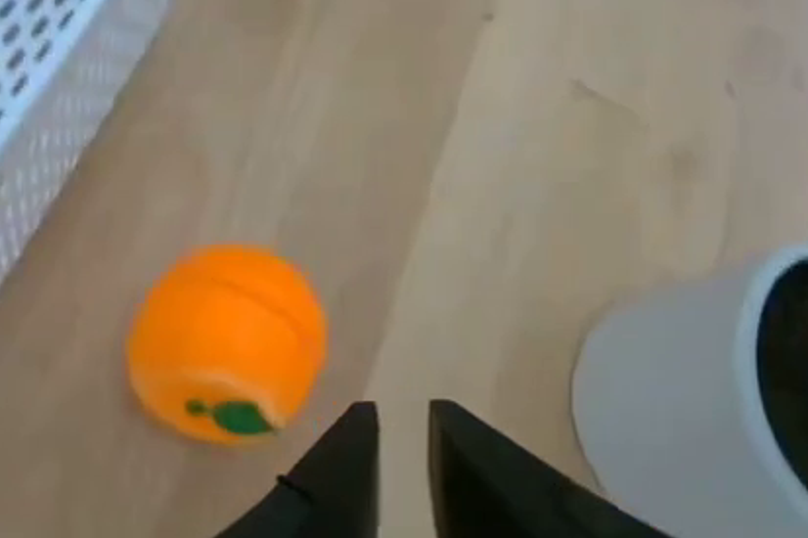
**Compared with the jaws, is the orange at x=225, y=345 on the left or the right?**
left

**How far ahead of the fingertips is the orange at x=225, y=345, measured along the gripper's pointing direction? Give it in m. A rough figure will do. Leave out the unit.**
0.05

